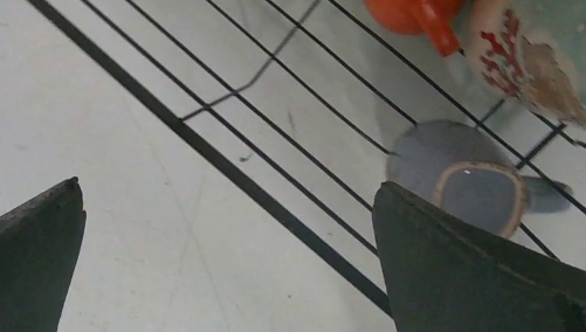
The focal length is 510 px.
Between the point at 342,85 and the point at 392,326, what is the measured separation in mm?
189

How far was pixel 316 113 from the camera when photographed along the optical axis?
14.76 inches

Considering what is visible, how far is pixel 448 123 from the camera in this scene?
0.324 meters

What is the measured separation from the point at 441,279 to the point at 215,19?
1.003 ft

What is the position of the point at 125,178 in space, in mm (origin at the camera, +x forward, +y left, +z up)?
(410, 140, -10)

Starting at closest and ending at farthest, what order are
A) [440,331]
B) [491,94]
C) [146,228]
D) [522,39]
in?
[440,331], [522,39], [491,94], [146,228]

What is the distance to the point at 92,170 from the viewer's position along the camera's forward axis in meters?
0.413

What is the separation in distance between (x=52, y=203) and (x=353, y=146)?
0.918 ft

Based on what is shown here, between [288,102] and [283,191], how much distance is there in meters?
0.069

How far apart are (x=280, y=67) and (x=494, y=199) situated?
0.582 ft

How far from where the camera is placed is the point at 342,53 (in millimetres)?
361

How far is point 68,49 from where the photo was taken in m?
0.391

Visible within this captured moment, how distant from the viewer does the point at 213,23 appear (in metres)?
0.369

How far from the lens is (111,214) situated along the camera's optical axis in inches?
16.55

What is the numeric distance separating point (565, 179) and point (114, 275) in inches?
14.06

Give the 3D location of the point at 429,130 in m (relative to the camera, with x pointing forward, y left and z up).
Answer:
(0.317, -0.082, 0.022)

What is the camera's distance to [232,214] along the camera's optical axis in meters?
0.404

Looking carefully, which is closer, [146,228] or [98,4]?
[98,4]

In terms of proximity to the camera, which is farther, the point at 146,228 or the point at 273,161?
the point at 146,228

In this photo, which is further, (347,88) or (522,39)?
(347,88)

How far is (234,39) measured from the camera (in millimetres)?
370

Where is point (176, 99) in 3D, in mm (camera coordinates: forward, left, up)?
(388, 93, 52)

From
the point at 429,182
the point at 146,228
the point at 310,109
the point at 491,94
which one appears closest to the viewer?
the point at 429,182
